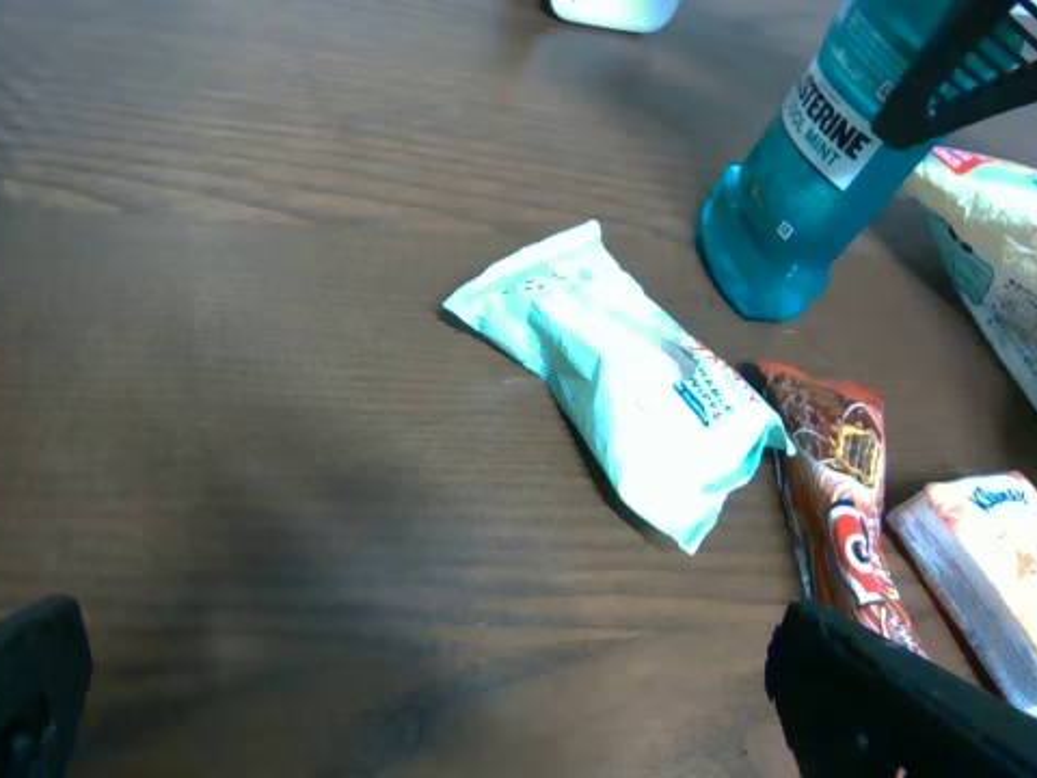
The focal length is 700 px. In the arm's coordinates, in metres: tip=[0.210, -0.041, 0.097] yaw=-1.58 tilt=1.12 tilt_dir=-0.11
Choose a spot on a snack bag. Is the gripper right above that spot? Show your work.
Snack bag: at (675, 422)
Spot straight below the gripper: (335, 771)
Gap right in the image ≈ 0.099 m
Gap up in the image ≈ 0.100 m
Image right, in the arm's axes = (cos(yaw), sin(yaw)) = (cos(-1.58), sin(-1.58)) = (-0.009, -1.000)
Image up, in the arm's axes = (-sin(yaw), cos(yaw)) = (1.000, -0.009)
Move = gap right × image right + gap up × image up = 0.099 × (-0.009, -1.000) + 0.100 × (1.000, -0.009) = (0.099, -0.100) m
Target = tip + move = (0.210, -0.041) + (0.099, -0.100) = (0.309, -0.141) m
Length of the move = √(0.099² + (-0.100)²) = 0.141 m
Lined up (within 0.02 m)? 0.141 ≥ 0.02, so no
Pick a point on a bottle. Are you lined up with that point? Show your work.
Bottle: at (796, 202)
Spot straight below the gripper: (335, 771)
Gap right in the image ≈ 0.158 m
Gap up in the image ≈ 0.194 m
Image right, in the arm's axes = (cos(yaw), sin(yaw)) = (cos(-1.58), sin(-1.58)) = (-0.009, -1.000)
Image up, in the arm's axes = (-sin(yaw), cos(yaw)) = (1.000, -0.009)
Move = gap right × image right + gap up × image up = 0.158 × (-0.009, -1.000) + 0.194 × (1.000, -0.009) = (0.193, -0.160) m
Target = tip + move = (0.210, -0.041) + (0.193, -0.160) = (0.403, -0.201) m
Length of the move = √(0.193² + (-0.160)²) = 0.251 m
Lined up (within 0.02 m)? 0.251 ≥ 0.02, so no
